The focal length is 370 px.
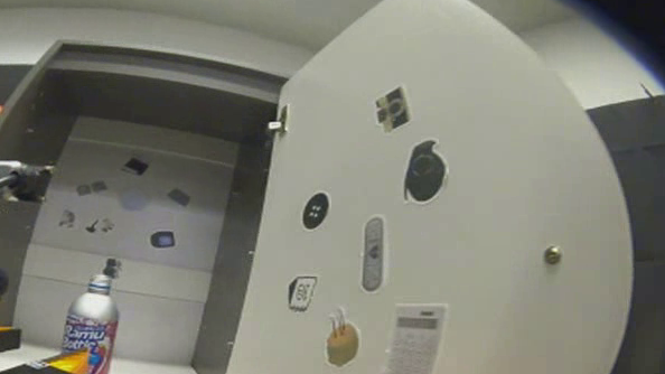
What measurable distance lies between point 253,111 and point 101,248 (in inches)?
16.43

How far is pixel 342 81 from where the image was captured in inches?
14.42

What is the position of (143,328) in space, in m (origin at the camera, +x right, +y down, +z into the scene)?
(-0.353, 0.307, 0.562)

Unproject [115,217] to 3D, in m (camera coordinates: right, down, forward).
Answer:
(-0.420, 0.057, 0.604)

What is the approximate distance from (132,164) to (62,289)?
0.333 meters

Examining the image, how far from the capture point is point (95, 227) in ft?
1.883

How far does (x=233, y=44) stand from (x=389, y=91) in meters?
1.700

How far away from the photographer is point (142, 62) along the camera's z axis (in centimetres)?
50.8

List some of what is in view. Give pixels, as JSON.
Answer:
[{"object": "small round knob", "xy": [552, 254]}]

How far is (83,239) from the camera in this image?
55.3 cm

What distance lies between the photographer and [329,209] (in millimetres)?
310

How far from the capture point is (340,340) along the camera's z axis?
22.6cm

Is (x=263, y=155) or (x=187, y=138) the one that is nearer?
(x=263, y=155)

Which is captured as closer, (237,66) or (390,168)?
(390,168)

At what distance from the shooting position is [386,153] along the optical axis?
0.863 feet

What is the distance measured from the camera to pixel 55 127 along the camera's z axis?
0.503m

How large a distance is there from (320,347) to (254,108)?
0.482 meters

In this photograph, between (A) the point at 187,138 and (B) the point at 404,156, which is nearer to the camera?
(B) the point at 404,156
